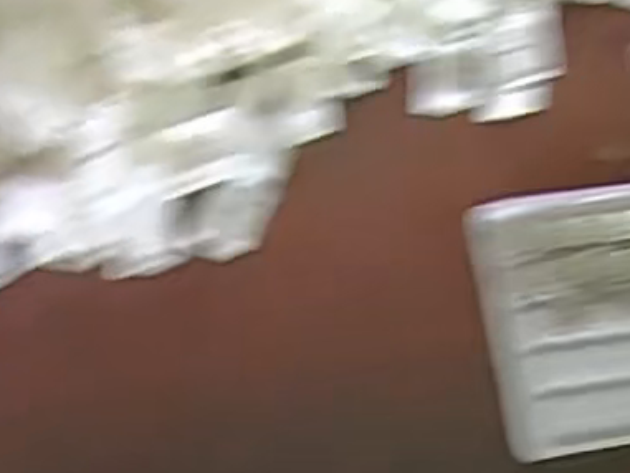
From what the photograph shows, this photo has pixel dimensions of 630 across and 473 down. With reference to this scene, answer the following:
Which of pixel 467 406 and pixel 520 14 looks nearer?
pixel 467 406

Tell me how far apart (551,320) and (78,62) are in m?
0.171

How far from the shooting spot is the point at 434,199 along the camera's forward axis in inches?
15.45

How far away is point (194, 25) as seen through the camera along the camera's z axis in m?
0.379

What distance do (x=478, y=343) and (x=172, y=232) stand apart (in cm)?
11.0

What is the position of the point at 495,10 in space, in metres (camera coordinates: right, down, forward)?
(0.067, -0.084, 0.420)

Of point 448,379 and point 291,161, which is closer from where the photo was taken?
point 448,379

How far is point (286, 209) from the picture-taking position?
39.4 centimetres

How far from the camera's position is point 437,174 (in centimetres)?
39.8

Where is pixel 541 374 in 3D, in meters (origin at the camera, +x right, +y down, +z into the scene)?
(0.072, 0.044, 0.352)

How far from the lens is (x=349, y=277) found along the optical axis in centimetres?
38.1

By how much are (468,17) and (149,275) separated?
0.150 m

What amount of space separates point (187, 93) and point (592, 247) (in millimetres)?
145

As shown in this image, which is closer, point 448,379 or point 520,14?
point 448,379

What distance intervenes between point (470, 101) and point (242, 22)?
0.084 meters

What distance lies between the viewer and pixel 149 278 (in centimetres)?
39.0

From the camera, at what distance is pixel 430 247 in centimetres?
38.3

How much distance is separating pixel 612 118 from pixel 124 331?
0.612 ft

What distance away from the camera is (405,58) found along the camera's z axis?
420 millimetres

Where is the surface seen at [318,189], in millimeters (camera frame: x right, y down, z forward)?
(2, -16, 396)

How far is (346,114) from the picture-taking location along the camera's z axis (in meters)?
0.409
